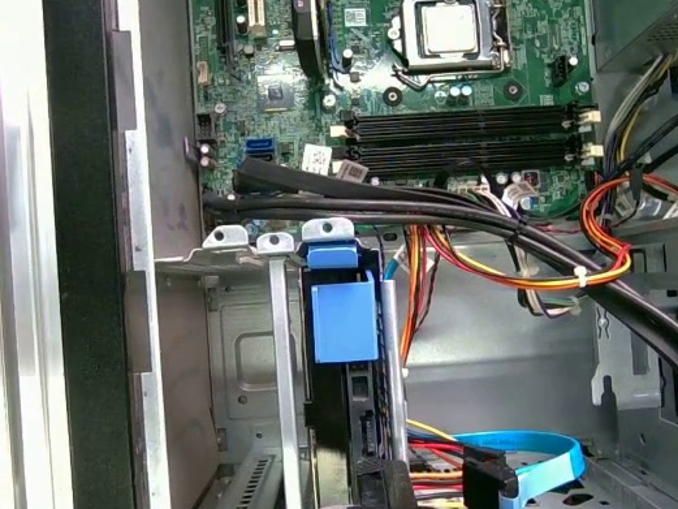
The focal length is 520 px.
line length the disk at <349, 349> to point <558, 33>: 27 cm
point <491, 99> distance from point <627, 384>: 18 cm
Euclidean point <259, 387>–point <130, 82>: 21 cm
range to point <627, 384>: 27 cm
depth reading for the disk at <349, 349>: 17 cm
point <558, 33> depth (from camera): 32 cm
